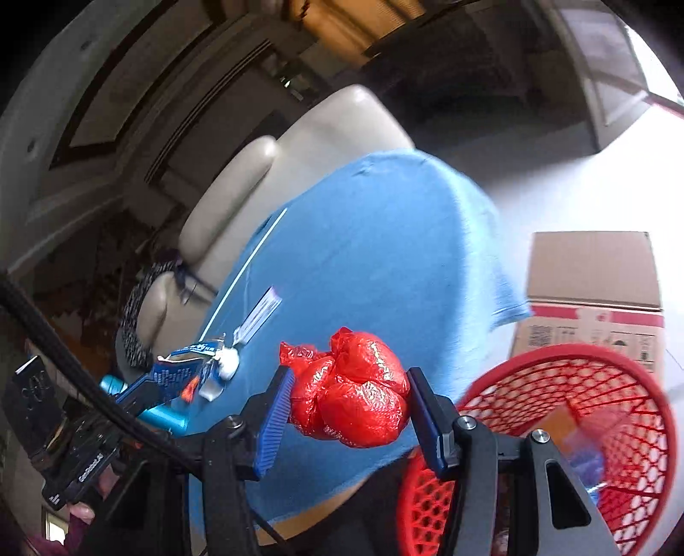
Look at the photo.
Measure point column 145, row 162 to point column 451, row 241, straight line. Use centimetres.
about 524.3 centimeters
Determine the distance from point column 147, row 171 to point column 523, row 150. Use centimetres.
about 523.9 centimeters
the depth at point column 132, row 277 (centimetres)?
about 275.0 centimeters
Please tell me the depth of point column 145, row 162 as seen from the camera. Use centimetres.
about 313.3 centimeters
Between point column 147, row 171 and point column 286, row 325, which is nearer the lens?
point column 286, row 325
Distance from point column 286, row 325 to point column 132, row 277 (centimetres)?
about 377.5 centimeters
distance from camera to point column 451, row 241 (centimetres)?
about 22.6 centimeters
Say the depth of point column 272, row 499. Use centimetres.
about 19.8 centimeters
